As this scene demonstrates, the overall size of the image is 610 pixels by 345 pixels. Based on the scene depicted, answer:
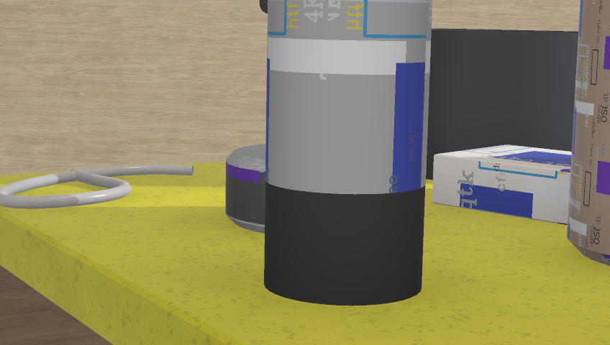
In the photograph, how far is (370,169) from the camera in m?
0.367

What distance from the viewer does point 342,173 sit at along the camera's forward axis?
367 mm

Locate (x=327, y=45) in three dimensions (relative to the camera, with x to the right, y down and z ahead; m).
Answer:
(0.008, -0.043, 0.361)

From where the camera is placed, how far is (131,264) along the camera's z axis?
0.430m

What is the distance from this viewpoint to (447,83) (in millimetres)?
659

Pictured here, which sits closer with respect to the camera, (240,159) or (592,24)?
(592,24)

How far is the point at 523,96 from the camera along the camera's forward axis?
2.135ft

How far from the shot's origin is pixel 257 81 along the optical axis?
12.337ft

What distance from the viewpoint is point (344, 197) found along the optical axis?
0.368 meters

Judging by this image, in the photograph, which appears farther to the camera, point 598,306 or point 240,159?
point 240,159

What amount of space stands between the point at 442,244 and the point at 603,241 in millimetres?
74

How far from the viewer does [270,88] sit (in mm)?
383

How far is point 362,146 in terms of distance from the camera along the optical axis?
366 millimetres

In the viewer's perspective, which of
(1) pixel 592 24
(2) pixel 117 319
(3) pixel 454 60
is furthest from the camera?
(3) pixel 454 60

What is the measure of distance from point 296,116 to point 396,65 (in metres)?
0.039

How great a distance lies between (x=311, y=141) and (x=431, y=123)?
0.312m

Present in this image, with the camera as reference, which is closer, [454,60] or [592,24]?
[592,24]

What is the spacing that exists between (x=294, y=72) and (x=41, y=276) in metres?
0.186

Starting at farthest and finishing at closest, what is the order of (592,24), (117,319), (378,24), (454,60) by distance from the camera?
(454,60), (592,24), (117,319), (378,24)

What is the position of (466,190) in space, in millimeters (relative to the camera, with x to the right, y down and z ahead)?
(87, 10, 570)

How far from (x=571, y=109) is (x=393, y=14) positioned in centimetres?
32.9

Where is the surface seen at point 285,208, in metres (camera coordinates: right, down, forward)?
(-0.007, 0.013, 0.378)

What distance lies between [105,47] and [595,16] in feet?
11.282
